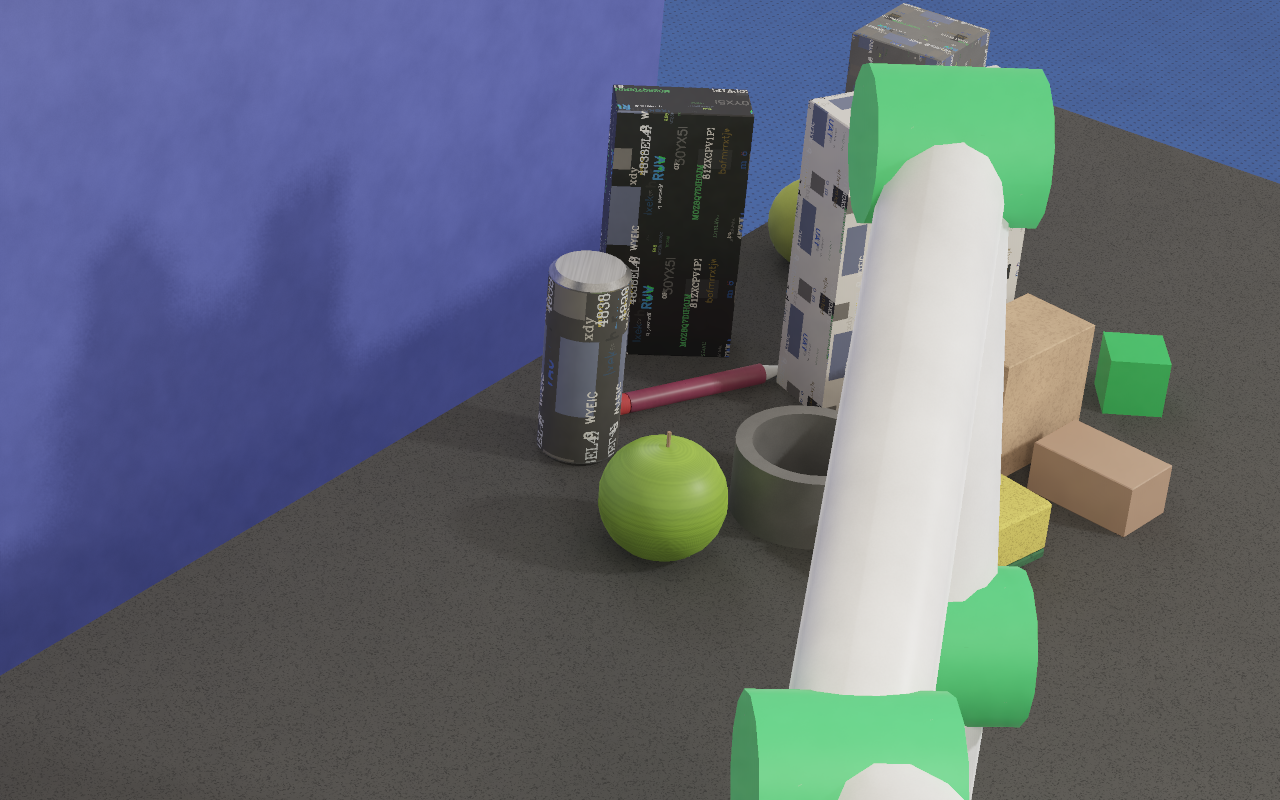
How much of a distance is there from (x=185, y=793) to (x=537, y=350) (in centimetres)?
116.9

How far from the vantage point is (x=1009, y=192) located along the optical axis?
1508 millimetres

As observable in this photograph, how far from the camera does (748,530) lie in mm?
1936

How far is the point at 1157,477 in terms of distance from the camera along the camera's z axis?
1.966 metres

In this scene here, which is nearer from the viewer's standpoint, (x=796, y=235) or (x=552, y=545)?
(x=552, y=545)

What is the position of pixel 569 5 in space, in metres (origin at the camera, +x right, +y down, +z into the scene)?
(-0.061, -0.339, 2.632)

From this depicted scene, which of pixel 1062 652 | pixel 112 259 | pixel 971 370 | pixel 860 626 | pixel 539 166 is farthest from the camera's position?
pixel 539 166

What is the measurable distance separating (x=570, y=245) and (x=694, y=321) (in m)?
0.676

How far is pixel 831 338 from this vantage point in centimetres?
203.2

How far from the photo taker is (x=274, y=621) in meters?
1.809

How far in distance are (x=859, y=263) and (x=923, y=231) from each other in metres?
0.554

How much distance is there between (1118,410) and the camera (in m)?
2.100

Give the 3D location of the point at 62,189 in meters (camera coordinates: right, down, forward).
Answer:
(-0.409, -0.149, 2.173)

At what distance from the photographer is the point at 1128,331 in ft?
7.244

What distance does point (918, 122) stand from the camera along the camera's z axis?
4.905 feet

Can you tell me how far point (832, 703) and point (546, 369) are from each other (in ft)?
2.334

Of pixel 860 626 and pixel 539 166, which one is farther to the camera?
pixel 539 166
